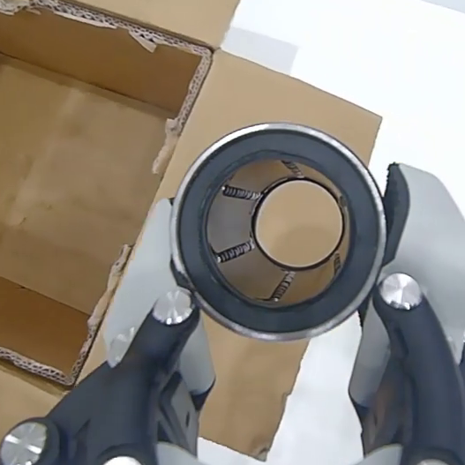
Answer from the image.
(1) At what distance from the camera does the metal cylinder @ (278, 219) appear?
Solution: 26 centimetres.
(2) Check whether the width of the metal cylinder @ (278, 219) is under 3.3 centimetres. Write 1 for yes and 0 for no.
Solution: 0
